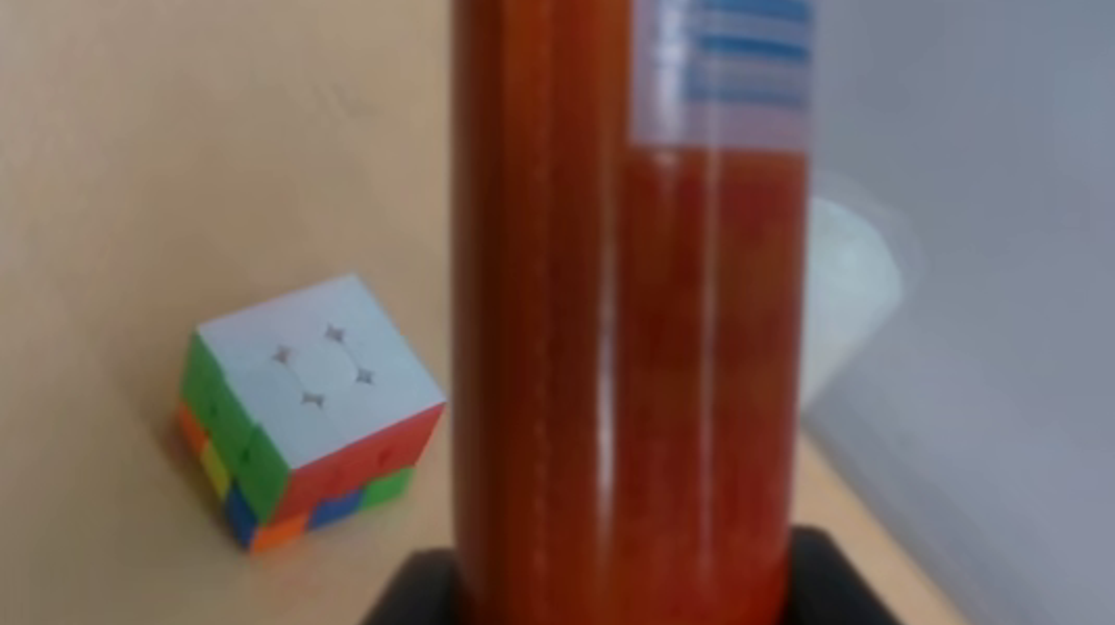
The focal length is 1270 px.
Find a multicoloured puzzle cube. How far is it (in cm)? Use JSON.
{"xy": [309, 407], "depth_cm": 37.8}
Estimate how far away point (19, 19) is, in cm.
50.0
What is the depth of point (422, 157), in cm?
54.3
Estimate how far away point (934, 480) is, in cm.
52.6
